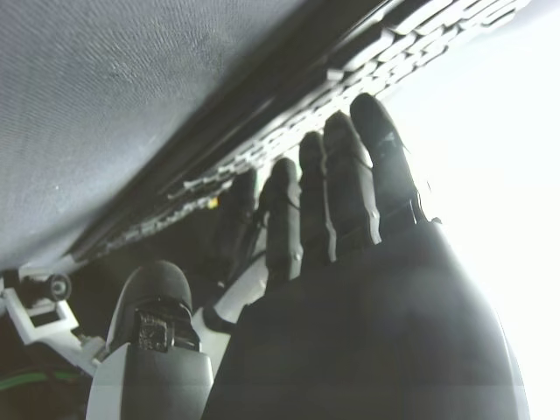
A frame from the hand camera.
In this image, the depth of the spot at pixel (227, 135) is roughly 15 cm.
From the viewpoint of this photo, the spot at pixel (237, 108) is 14 cm away.
